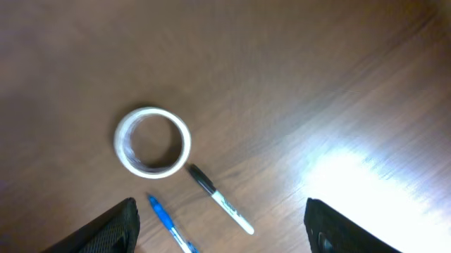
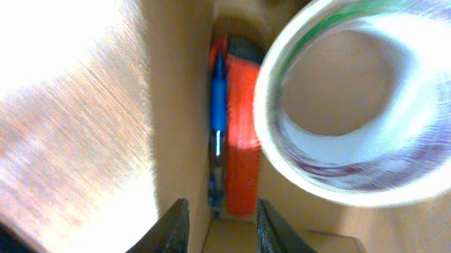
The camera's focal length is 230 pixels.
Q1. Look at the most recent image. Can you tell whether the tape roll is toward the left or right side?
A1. right

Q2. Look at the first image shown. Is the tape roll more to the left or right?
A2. left

